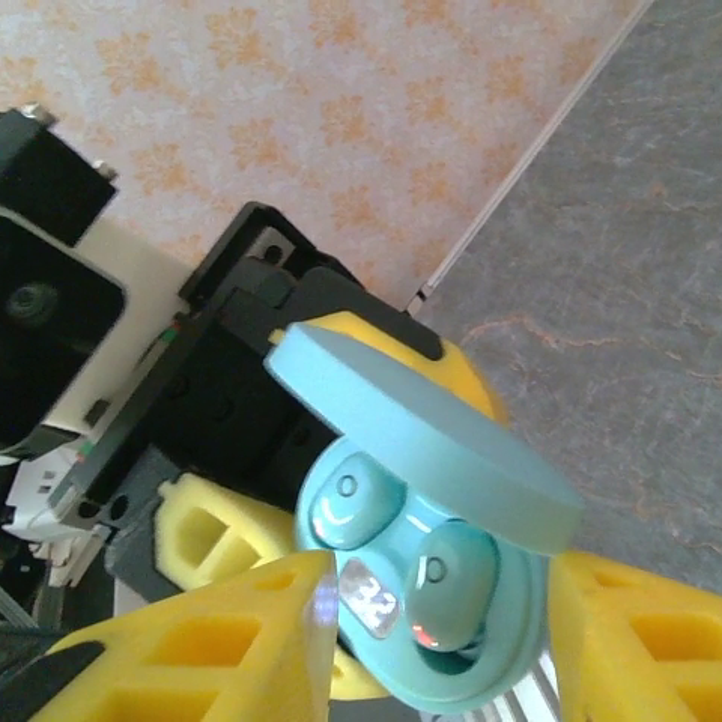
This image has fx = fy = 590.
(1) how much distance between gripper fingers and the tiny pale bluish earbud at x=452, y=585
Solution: 0.004 metres.
